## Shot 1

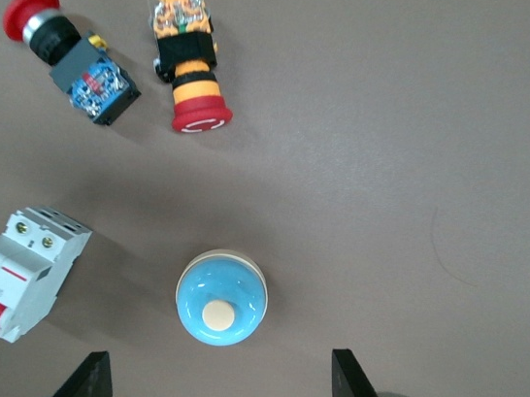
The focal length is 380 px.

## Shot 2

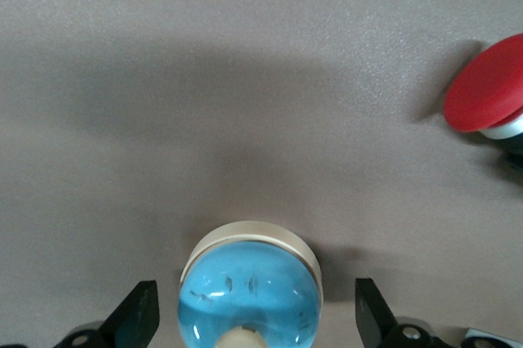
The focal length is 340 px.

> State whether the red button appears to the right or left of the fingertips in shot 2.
right
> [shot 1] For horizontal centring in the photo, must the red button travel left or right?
right
